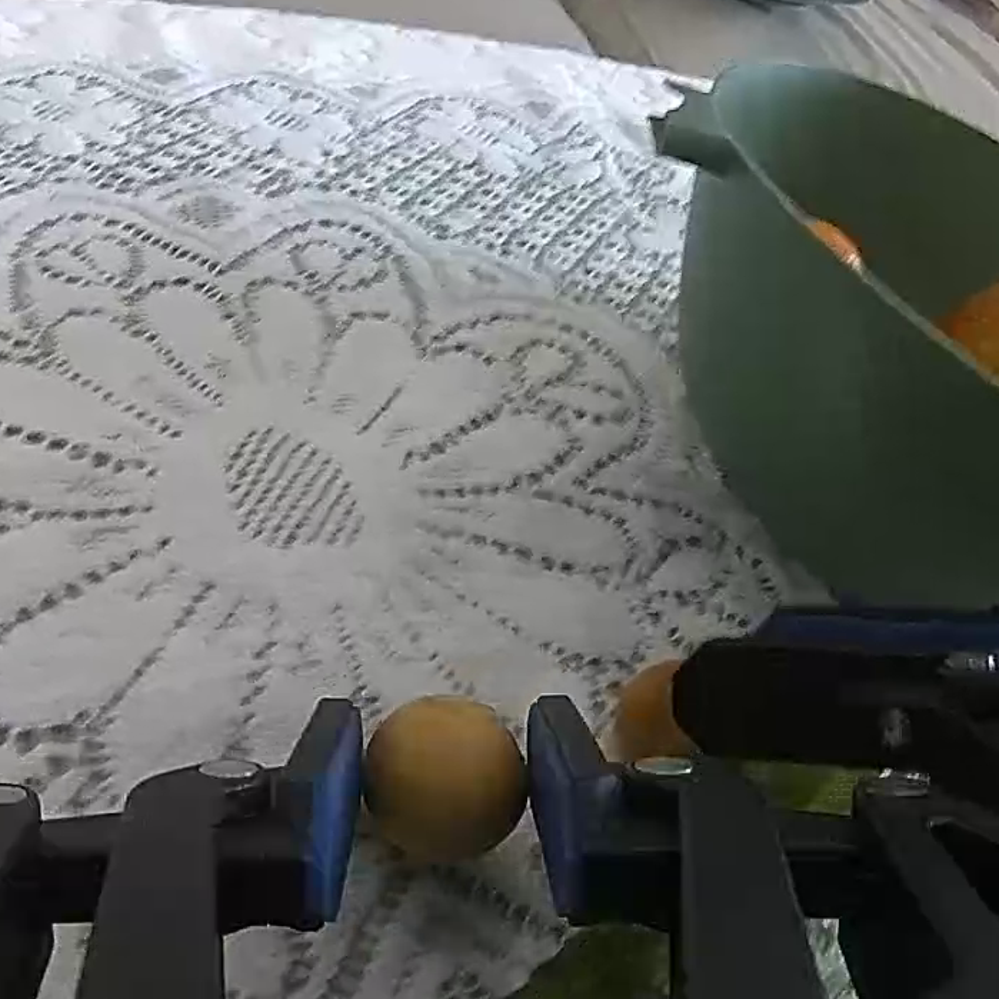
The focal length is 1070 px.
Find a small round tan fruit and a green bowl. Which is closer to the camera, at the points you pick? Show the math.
Small round tan fruit: pixel (446, 782), depth ≈ 14.0 cm
Green bowl: pixel (891, 466), depth ≈ 19.9 cm
Compare the depths: 14.0 < 19.9
Closer to the camera: small round tan fruit
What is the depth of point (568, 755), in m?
0.125
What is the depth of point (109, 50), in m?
0.355
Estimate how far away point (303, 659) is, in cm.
19.1
